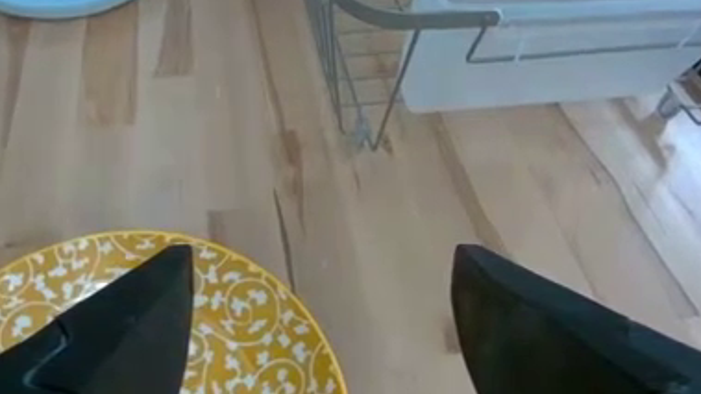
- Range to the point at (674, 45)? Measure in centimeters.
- The camera is separated from the point at (674, 45) by 34.3 cm.
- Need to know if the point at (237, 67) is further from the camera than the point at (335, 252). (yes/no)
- Yes.
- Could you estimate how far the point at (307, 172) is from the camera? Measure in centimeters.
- From the look of it, the point at (307, 172) is 39.7 cm from the camera.
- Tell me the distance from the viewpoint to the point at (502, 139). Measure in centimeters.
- Measured from the camera, the point at (502, 139) is 43.6 cm away.
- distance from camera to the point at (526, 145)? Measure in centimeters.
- The depth of the point at (526, 145) is 43.6 cm.
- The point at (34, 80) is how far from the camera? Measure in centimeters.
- The distance between the lens and the point at (34, 80) is 41.8 cm.
